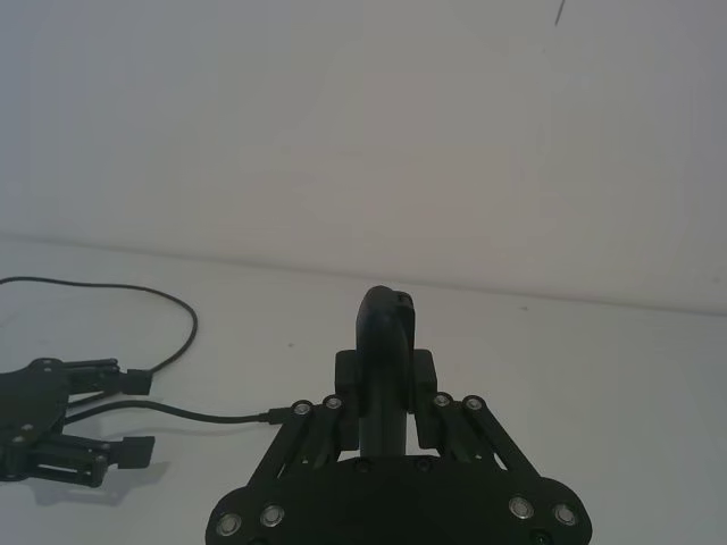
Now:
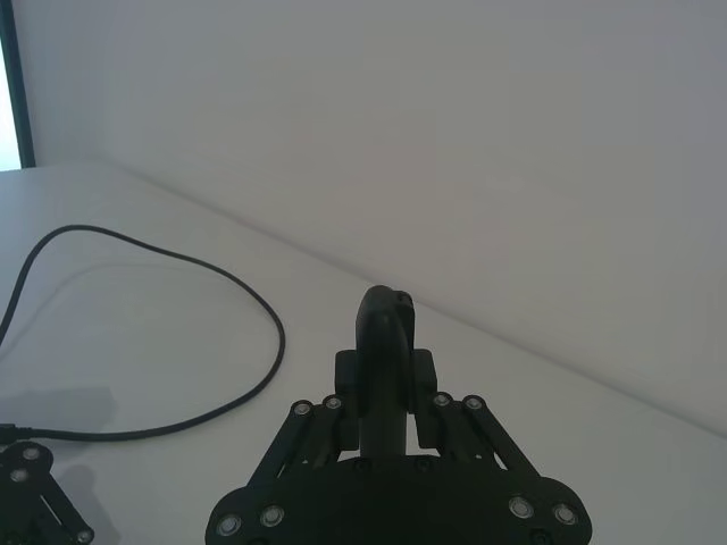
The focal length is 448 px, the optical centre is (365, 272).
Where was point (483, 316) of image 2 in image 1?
[345, 264]
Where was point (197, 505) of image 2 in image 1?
[158, 418]
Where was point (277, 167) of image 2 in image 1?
[155, 196]
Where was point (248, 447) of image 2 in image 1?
[185, 380]
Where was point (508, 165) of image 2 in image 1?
[323, 150]
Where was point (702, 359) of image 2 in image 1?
[486, 246]
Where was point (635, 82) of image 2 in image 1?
[379, 77]
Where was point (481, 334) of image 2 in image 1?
[346, 277]
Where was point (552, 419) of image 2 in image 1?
hidden
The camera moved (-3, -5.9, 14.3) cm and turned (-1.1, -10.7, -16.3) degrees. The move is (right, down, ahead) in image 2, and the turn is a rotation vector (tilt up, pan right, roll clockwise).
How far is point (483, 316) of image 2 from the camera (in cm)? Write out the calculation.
In image 1: (345, 264)
Lens distortion: small
Corrected for the turn = (345, 264) rotated by (1.1, 10.7, 16.3) degrees = (432, 262)
Disparity in y = 262 - 316 = -54 px
Pixels from centre = 262 - 272 = -10 px
Depth = (focal length × move down - pixels from centre × move ahead) / disparity = (448 × (-5.9) - (-10) × 14.3) / (-54) = (-2643.2 - (-143)) / (-54) = -2500.2 / (-54) = 46.3 cm
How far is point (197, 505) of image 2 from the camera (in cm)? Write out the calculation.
In image 1: (158, 418)
Lens distortion: small
Corrected for the turn = (158, 418) rotated by (1.1, 10.7, 16.3) degrees = (224, 351)
Disparity in y = 351 - 505 = -154 px
Pixels from centre = 351 - 272 = 79 px
Depth = (focal length × move down - pixels from centre × move ahead) / disparity = (448 × (-5.9) - 79 × 14.3) / (-154) = (-2643.2 - 1129.7) / (-154) = -3772.9 / (-154) = 24.5 cm
